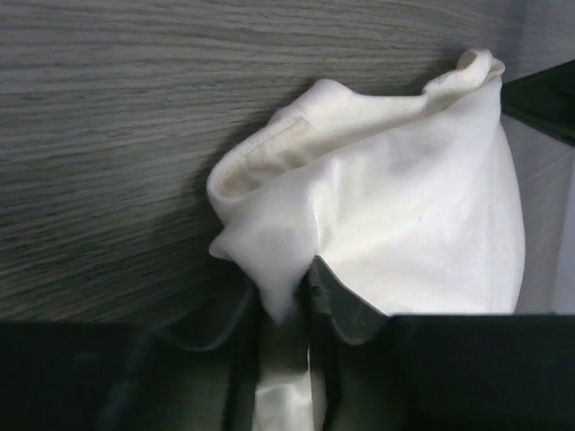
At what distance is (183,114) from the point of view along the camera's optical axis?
0.120 metres

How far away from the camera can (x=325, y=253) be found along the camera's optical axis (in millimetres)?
154

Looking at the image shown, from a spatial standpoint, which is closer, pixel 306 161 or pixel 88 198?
pixel 88 198

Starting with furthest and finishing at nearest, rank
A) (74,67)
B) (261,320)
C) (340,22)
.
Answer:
(340,22) > (261,320) > (74,67)

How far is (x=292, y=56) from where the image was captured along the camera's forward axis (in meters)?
0.147

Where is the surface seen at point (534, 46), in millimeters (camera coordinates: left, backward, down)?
(-228, -342, -156)

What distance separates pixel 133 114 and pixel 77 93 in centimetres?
1.5

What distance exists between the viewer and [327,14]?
0.156 metres

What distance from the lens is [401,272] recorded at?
0.628 feet

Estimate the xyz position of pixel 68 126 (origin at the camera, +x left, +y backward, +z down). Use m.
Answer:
(0.057, -0.099, -0.023)

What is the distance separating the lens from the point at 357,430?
64 millimetres

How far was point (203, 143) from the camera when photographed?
127 mm

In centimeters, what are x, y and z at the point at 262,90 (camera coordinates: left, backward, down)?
(0.9, -14.0, -4.6)

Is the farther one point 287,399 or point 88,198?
point 287,399

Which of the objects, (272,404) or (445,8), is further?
(445,8)

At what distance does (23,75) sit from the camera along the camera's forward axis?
0.091 m

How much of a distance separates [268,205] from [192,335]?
61 mm

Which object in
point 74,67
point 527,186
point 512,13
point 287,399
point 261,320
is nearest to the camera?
point 74,67

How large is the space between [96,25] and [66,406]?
0.101 metres

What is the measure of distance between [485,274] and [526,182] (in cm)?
20.1

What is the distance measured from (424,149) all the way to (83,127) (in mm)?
150

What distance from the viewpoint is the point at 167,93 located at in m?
0.115

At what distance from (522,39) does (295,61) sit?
27.3cm
